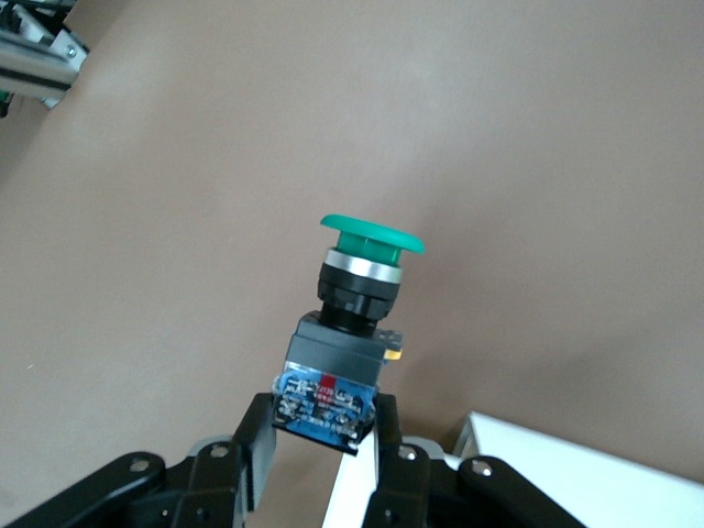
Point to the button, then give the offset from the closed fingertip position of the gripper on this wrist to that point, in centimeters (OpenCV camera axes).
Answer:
(358, 297), offset (1.2, -4.9, -1.4)

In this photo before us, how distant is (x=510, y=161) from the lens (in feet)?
1.373

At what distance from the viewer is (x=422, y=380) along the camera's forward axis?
48.3 centimetres

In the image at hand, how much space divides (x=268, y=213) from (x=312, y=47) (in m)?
0.171

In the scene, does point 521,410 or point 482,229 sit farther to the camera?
point 521,410

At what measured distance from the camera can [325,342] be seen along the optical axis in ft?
0.484

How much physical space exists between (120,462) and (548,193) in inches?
16.55

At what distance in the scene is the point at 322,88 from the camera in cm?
42.2

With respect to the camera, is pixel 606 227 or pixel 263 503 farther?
pixel 263 503

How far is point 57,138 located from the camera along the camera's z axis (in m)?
0.463

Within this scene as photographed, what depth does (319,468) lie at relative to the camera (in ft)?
1.722

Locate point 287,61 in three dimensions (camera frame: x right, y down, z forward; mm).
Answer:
(-67, -203, 419)

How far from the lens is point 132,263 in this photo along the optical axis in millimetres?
489

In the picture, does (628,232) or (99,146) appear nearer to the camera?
(628,232)

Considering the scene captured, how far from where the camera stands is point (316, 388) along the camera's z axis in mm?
147

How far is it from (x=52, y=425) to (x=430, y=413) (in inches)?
19.46

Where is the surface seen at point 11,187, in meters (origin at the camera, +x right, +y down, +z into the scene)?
(-0.394, -0.090, 0.483)

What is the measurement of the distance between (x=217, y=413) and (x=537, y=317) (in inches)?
15.45
